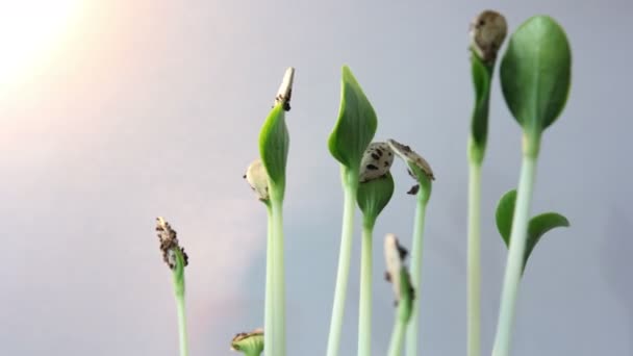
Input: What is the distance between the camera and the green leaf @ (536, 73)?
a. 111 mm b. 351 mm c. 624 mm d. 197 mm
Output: d. 197 mm
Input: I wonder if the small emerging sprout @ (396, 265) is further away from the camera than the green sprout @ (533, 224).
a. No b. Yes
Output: a. No
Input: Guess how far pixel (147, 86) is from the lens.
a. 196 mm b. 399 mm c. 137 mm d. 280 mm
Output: d. 280 mm
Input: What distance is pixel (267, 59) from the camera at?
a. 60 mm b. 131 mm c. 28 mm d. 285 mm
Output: d. 285 mm
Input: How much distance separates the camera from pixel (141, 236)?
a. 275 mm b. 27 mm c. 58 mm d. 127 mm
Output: a. 275 mm
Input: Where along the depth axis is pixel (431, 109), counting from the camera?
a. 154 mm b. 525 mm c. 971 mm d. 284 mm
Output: d. 284 mm
